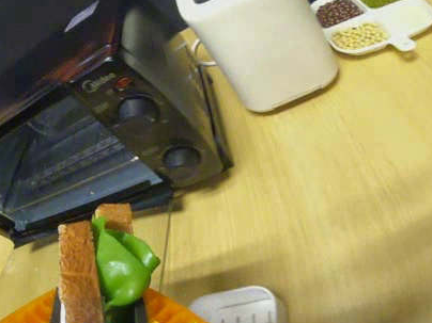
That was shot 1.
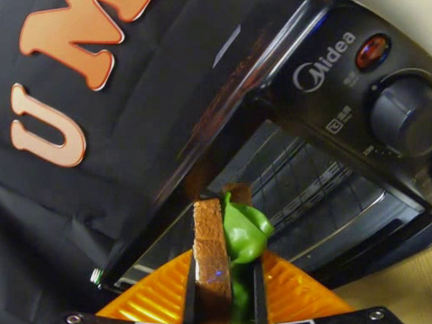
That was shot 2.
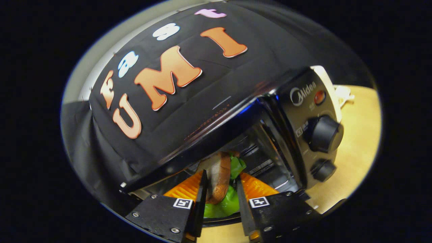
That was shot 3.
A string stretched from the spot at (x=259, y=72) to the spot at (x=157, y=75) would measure 53.2 cm.
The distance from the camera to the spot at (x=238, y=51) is 43.4 cm.
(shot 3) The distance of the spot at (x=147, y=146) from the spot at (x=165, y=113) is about 28.5 cm.
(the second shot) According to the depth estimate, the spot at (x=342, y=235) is 20.9 cm from the camera.
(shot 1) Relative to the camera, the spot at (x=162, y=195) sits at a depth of 35.7 cm.
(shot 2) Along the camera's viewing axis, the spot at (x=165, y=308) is 9.1 cm out.
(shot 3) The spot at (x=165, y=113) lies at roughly 52.8 cm from the camera.
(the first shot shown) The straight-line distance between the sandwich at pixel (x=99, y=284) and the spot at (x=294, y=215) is 21.8 cm.
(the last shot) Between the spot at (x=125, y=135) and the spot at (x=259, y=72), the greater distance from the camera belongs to the spot at (x=125, y=135).
